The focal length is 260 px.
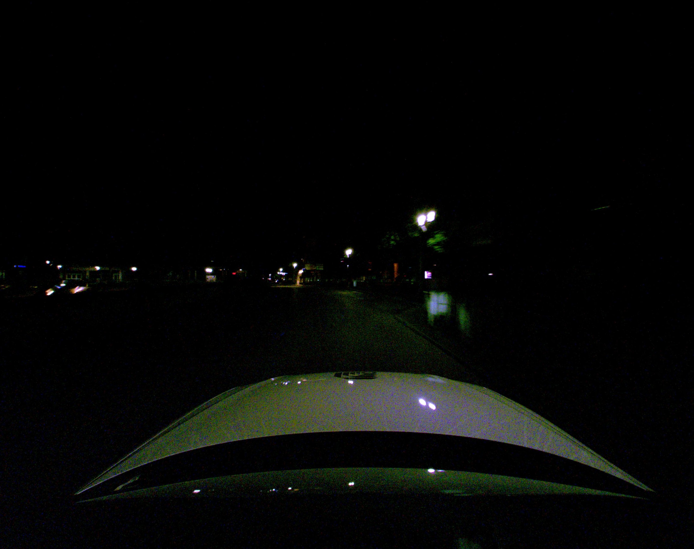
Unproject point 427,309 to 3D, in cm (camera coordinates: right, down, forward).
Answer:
(266, 127, 914)

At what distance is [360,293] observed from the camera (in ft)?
74.3

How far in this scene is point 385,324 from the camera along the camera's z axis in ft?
26.3

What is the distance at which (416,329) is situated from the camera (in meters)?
6.97

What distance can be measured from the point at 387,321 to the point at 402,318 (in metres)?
0.52

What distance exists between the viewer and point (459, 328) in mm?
6697

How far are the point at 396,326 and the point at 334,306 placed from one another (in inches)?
229

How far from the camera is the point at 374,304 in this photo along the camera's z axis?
44.2ft

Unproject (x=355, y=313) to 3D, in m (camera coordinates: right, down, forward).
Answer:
(0.15, 1.63, 10.47)

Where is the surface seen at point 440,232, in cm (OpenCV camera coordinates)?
(627, -283, 1846)

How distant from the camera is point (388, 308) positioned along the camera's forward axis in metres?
12.0

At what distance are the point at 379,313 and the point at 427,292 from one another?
2134 mm

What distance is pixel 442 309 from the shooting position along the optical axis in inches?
364

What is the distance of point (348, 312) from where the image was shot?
36.0 ft

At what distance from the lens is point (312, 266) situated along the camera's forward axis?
173ft
